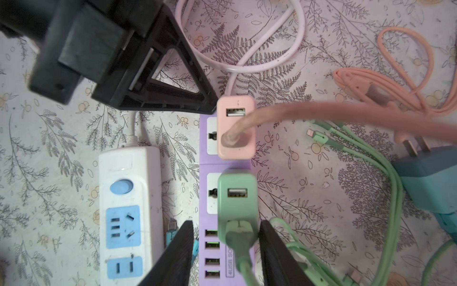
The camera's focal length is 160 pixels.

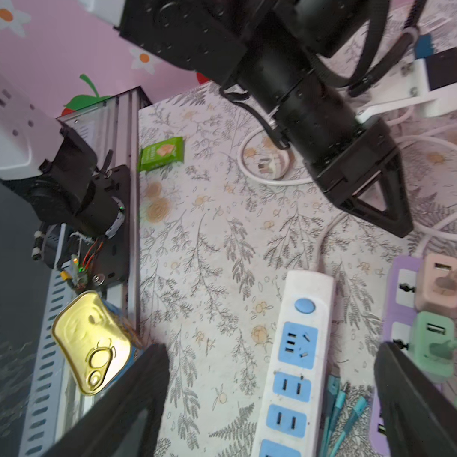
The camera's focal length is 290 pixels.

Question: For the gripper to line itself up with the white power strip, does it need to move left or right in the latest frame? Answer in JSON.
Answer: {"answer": "right"}

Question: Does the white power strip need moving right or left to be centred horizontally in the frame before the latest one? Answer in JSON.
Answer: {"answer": "right"}

